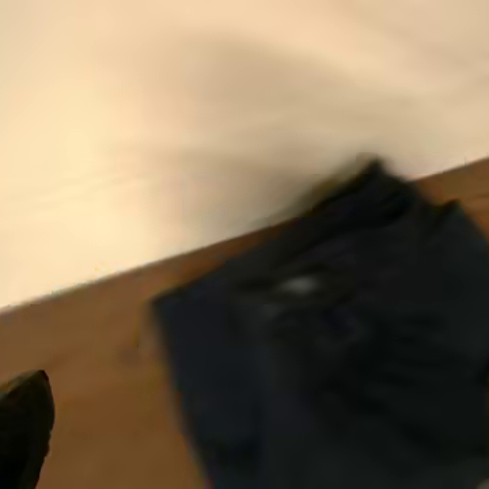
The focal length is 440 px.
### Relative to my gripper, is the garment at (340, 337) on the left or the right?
right

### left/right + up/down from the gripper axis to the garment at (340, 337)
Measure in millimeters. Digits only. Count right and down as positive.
[61, 154]

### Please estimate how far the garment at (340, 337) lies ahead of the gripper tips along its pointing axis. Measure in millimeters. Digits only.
232

